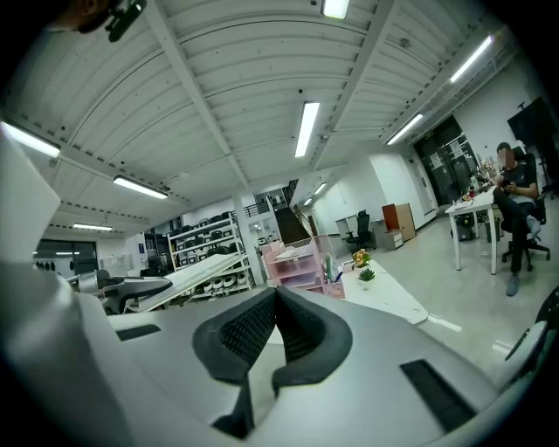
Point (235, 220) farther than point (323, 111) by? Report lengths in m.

Roughly 1.62 metres farther from the camera.

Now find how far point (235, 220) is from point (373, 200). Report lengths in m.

They're about 3.83 metres apart.

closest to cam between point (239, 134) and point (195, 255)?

The closer one is point (239, 134).

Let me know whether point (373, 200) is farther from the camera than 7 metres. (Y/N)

N

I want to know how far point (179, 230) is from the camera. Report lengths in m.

3.15 metres or so.

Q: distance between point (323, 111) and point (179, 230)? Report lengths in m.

About 4.36 metres, straight-line.

